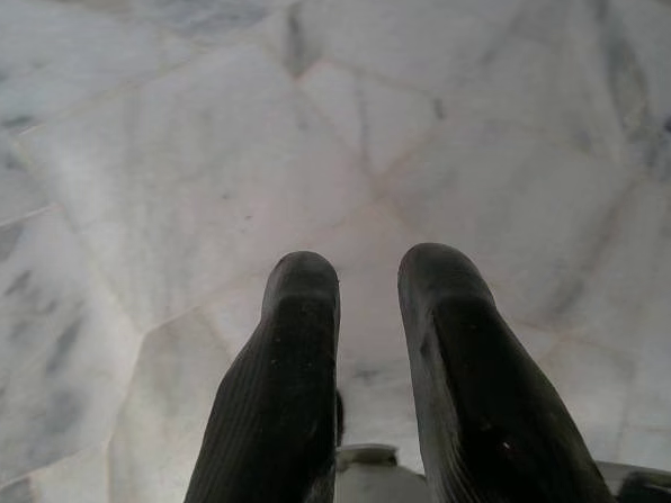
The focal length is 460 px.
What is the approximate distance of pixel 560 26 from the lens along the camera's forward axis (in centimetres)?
82.8

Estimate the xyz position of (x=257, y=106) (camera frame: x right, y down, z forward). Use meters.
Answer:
(-0.115, -0.214, 0.680)

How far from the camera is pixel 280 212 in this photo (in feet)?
2.203

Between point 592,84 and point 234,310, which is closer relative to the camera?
point 234,310

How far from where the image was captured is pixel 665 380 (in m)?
0.773

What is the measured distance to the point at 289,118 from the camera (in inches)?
27.08

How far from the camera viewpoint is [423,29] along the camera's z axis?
79.6cm

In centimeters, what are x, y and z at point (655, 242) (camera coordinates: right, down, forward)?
(57.2, -1.6, 81.3)

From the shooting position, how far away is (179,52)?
0.667 metres

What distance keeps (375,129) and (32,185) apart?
0.493m

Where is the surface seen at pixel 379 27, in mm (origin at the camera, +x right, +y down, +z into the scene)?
(75, -377, 772)

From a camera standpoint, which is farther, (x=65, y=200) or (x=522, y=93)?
(x=522, y=93)

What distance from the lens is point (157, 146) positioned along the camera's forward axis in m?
0.650

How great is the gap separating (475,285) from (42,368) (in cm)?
67.9

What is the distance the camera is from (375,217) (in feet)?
2.286

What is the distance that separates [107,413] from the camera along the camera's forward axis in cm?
61.2

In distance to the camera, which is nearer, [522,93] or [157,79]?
[157,79]

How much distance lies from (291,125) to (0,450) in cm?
57.9

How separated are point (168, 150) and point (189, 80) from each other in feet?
0.354

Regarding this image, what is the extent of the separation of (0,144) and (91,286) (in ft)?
0.732

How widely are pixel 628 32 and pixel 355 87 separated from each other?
541mm
